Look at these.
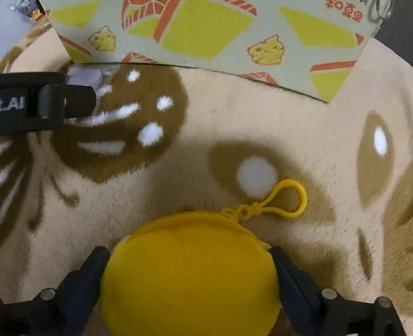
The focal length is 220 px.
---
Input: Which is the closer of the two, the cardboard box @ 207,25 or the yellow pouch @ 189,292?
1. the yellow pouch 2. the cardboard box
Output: 1.
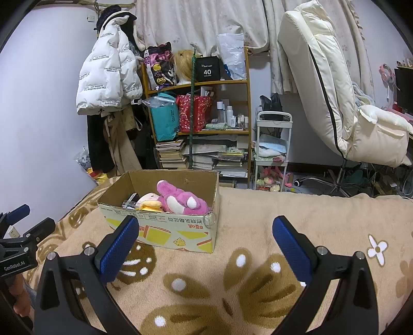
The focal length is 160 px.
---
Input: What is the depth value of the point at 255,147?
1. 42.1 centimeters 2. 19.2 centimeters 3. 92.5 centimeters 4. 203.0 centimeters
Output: 3.
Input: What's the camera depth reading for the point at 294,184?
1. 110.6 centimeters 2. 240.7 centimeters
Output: 1.
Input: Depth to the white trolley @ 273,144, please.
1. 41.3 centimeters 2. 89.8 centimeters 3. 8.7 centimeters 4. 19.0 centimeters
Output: 2.
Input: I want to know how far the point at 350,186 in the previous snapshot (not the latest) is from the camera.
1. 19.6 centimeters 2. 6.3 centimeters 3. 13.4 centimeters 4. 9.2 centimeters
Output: 3.
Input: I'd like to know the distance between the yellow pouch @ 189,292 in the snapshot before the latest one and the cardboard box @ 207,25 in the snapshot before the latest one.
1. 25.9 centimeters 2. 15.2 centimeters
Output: 2.
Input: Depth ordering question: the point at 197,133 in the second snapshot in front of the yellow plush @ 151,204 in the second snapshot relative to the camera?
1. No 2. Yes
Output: 1.
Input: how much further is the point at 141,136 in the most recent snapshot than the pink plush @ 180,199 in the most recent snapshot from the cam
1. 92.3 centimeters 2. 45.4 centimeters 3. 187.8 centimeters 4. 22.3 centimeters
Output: 1.
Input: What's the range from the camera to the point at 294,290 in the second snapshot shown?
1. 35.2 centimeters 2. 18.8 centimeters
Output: 2.
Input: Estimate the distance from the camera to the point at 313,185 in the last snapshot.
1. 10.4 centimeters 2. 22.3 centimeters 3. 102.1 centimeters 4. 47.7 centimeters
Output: 3.
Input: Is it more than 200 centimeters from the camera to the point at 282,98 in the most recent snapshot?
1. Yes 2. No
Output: 2.
